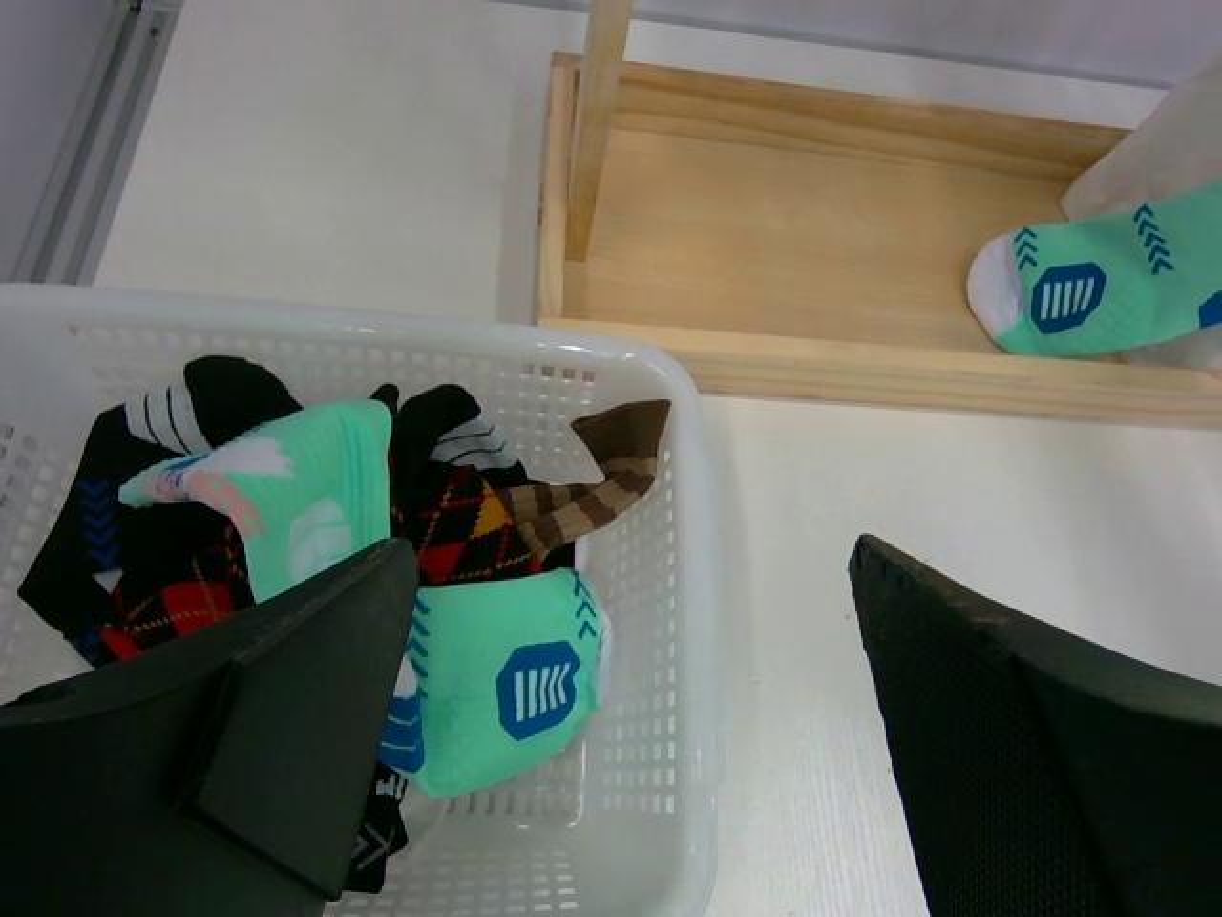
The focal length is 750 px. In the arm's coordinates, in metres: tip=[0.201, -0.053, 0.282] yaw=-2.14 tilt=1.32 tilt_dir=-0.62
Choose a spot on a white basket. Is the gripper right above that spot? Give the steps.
White basket: at (608, 830)
Spot straight below the gripper: (553, 702)
Error right in the picture ≈ 0.029 m
Error up in the picture ≈ -0.054 m
Picture right, in the arm's axes = (cos(yaw), sin(yaw)) = (cos(-2.14), sin(-2.14)) = (-0.539, -0.842)
Picture up, in the arm's axes = (-sin(yaw), cos(yaw)) = (0.842, -0.539)
Move = error right × picture right + error up × picture up = 0.029 × (-0.539, -0.842) + (-0.054) × (0.842, -0.539) = (-0.061, 0.005) m
Goal = tip + move = (0.201, -0.053) + (-0.061, 0.005) = (0.140, -0.048) m
Length of the move = √((-0.061)² + 0.005²) = 0.061 m
Lined up (within 0.02 m)? 0.061 ≥ 0.02, so no
